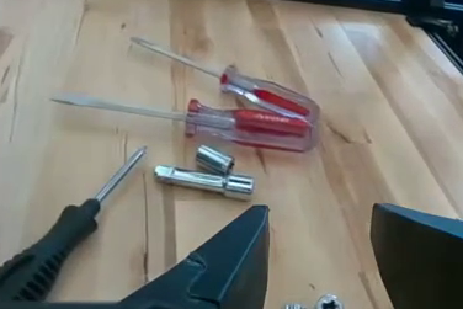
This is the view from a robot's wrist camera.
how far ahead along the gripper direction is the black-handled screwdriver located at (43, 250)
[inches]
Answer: Approx. 3.3 in.
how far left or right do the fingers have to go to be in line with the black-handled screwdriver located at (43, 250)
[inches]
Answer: Left by 5.6 in.
